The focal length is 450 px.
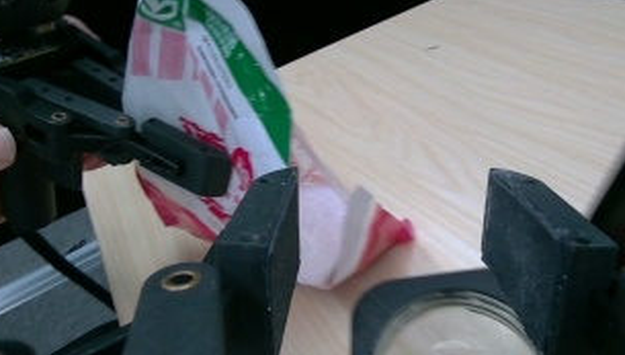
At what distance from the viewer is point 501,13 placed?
0.52m

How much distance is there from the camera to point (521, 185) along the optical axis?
8.7 centimetres

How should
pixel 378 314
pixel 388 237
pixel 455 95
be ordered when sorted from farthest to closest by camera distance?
pixel 455 95 > pixel 388 237 > pixel 378 314

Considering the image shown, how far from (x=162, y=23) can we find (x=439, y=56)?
36.8cm

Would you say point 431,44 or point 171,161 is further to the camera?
point 431,44

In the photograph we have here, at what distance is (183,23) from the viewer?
16.2 cm

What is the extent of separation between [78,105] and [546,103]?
1.144ft

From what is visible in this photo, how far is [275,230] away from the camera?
7.5 cm

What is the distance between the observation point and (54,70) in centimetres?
20.9

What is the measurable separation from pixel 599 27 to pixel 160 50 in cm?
46.9

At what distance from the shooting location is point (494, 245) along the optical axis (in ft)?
0.31

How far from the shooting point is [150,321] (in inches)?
2.33

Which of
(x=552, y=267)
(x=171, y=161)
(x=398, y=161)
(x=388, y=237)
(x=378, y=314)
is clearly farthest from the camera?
(x=398, y=161)

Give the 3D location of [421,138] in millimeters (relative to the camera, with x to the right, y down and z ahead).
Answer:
(92, -33, 370)

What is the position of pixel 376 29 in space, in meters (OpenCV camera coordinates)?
(0.081, -0.187, 0.557)

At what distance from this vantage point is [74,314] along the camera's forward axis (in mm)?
1204

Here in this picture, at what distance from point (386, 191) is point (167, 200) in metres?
0.16

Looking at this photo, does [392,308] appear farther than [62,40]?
No

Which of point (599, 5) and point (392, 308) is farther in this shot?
point (599, 5)

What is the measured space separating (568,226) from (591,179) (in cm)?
26.8

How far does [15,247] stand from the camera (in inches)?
58.03

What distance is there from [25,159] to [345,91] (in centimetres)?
29.5

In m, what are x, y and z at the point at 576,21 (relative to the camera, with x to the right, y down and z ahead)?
(0.295, -0.174, 0.467)
